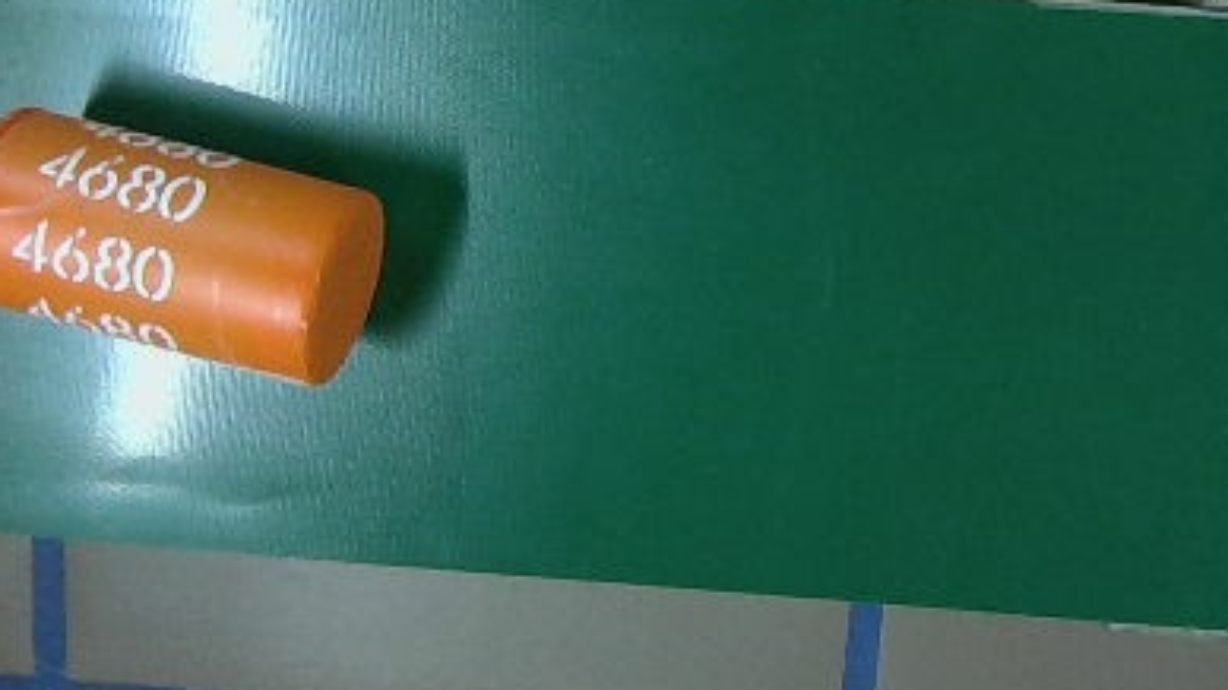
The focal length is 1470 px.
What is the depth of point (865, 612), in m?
0.441
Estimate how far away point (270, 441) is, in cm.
36.6
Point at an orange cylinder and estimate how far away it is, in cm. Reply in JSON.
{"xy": [121, 232], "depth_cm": 32.8}
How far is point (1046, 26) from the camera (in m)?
0.340
